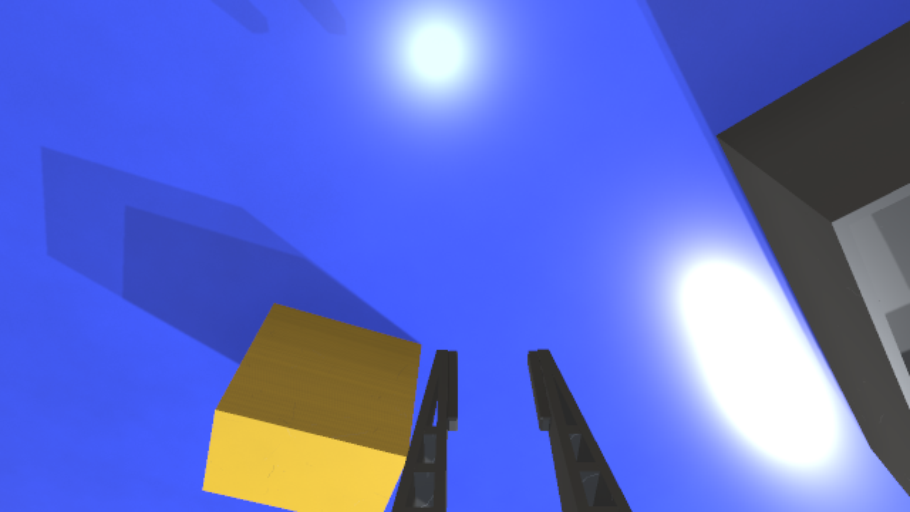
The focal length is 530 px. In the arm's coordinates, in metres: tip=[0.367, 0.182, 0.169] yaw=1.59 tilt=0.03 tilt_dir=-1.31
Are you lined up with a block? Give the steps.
Block: at (314, 417)
Spot straight below the gripper: (484, 214)
Gap right in the image ≈ -0.064 m
Gap up in the image ≈ -0.058 m
Image right, in the arm's axes = (cos(yaw), sin(yaw)) = (cos(1.59), sin(1.59)) = (-0.019, 1.000)
Image up, in the arm's axes = (-sin(yaw), cos(yaw)) = (-1.000, -0.019)
Move = gap right × image right + gap up × image up = -0.064 × (-0.019, 1.000) + (-0.058) × (-1.000, -0.019) = (0.059, -0.063) m
Target = tip + move = (0.367, 0.182) + (0.059, -0.063) = (0.426, 0.119) m
Length of the move = √(0.059² + (-0.063)²) = 0.086 m
Lined up (within 0.02 m)? 0.086 ≥ 0.02, so no
